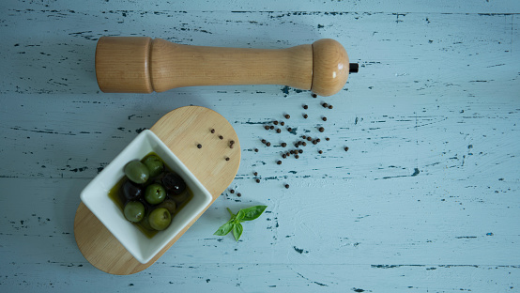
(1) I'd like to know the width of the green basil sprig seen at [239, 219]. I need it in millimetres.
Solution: Approx. 26 mm
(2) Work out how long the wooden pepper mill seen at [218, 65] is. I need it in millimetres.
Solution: Approx. 234 mm
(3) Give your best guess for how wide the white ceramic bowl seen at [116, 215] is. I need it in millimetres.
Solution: Approx. 98 mm
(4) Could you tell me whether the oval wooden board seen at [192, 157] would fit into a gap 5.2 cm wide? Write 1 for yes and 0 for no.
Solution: 0
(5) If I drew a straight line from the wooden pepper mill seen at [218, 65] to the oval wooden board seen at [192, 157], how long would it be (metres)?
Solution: Approx. 0.089 m
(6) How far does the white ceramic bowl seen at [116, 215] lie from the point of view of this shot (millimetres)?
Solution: Approx. 397 mm
